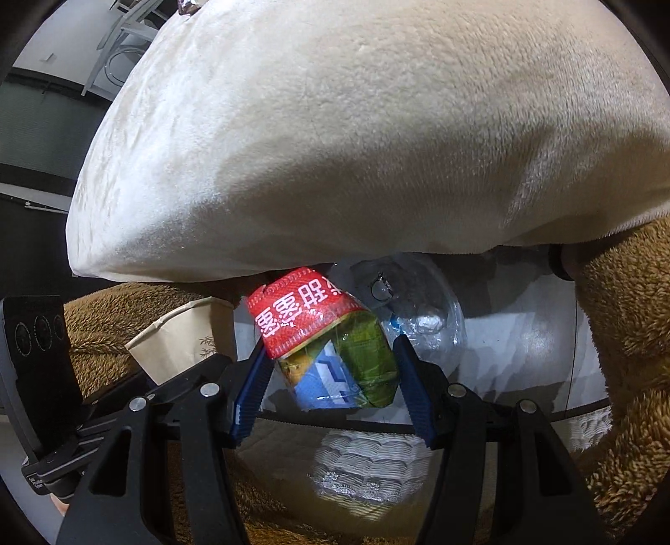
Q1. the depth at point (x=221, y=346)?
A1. approx. 13.4 cm

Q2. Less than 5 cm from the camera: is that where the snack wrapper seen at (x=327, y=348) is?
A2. nope

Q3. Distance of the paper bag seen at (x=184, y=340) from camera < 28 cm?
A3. yep

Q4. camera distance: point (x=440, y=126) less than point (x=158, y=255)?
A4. yep

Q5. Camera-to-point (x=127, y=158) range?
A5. approx. 15.2 cm

